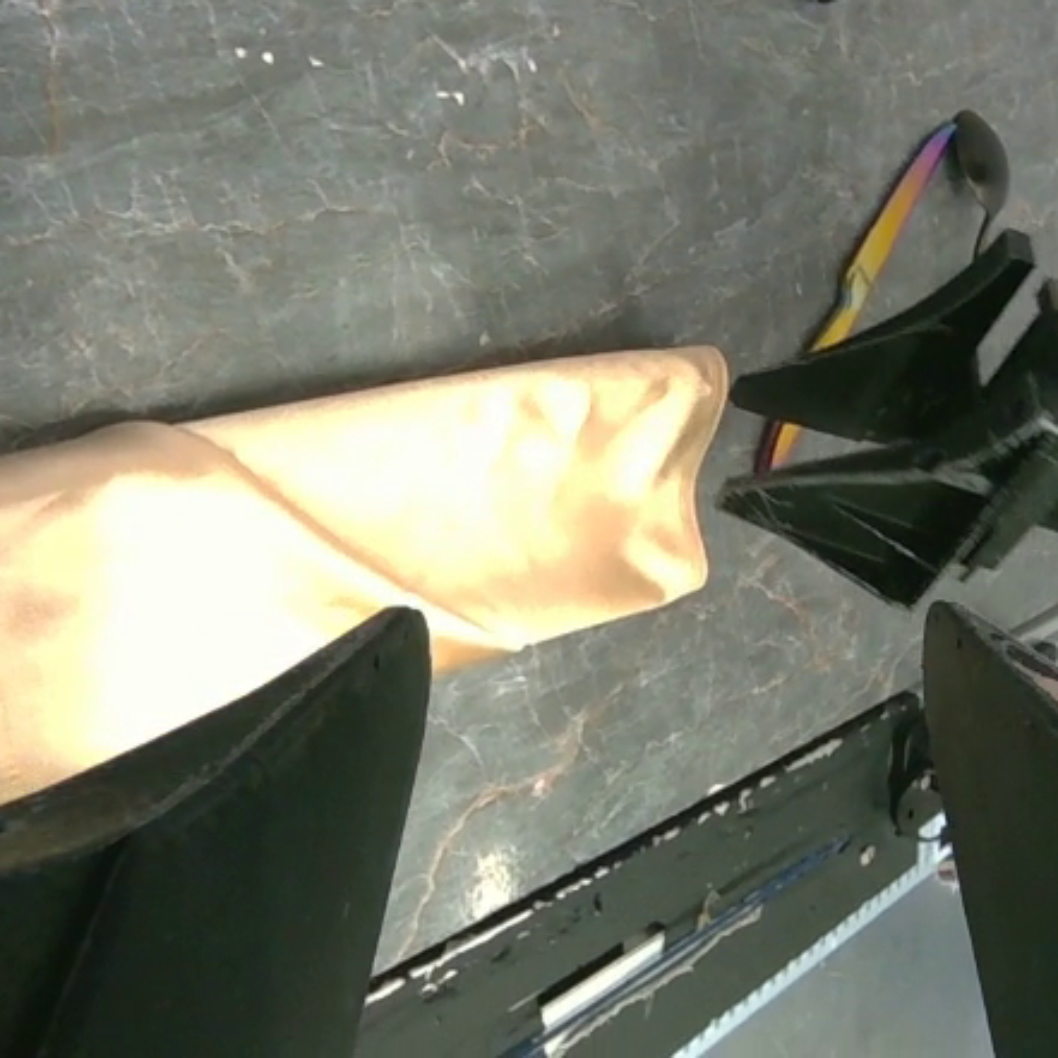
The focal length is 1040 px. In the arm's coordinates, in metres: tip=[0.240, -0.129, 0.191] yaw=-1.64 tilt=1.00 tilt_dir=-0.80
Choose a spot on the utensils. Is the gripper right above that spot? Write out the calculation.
Utensils: pixel (893, 231)
Where the gripper would land: (210, 474)
Gap right in the image ≈ 0.337 m
Gap up in the image ≈ 0.066 m
Image right, in the arm's axes = (cos(yaw), sin(yaw)) = (cos(-1.64), sin(-1.64)) = (-0.069, -0.998)
Image up, in the arm's axes = (-sin(yaw), cos(yaw)) = (0.998, -0.069)
Move = gap right × image right + gap up × image up = 0.337 × (-0.069, -0.998) + 0.066 × (0.998, -0.069) = (0.043, -0.341) m
New position = tip + move = (0.240, -0.129) + (0.043, -0.341) = (0.283, -0.470) m
Distance to move = √(0.043² + (-0.341)²) = 0.344 m
Lined up (within 0.02 m)? 0.344 ≥ 0.02, so no
